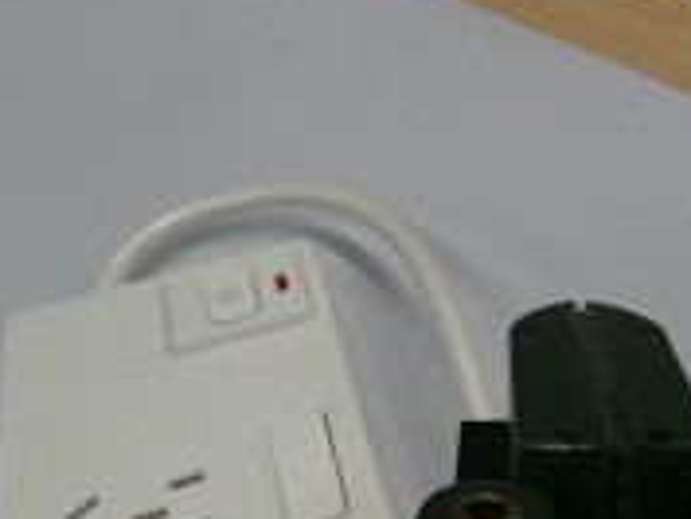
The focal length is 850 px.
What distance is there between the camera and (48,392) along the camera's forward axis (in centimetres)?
22.6

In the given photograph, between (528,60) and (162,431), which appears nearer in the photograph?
(162,431)

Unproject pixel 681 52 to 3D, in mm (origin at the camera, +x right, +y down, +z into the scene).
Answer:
(150, -93, 366)

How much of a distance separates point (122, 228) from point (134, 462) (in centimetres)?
11.9

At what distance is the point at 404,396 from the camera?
23.5 cm

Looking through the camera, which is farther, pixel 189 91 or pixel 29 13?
pixel 29 13

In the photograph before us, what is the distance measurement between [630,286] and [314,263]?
9.4 cm

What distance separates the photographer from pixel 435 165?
304 mm

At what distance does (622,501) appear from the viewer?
0.070 meters

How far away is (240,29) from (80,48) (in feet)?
0.225

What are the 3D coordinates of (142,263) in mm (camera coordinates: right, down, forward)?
(-62, 2, 288)

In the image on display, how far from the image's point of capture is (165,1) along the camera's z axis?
419 mm

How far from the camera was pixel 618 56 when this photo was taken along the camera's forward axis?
0.371 meters

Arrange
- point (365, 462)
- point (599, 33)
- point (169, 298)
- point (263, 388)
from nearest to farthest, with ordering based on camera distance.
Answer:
1. point (365, 462)
2. point (263, 388)
3. point (169, 298)
4. point (599, 33)

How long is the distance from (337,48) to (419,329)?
0.163 metres

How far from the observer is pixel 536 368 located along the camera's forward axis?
0.277 feet

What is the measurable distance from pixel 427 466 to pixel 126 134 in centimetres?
19.3

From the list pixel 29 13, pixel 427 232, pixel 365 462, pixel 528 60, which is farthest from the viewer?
pixel 29 13

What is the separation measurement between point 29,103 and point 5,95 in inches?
0.50

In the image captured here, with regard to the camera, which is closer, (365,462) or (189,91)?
(365,462)

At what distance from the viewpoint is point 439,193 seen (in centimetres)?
29.3

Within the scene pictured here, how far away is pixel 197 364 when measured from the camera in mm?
223

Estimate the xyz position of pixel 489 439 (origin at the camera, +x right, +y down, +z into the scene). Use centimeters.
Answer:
(1.5, 1.8, 8.4)
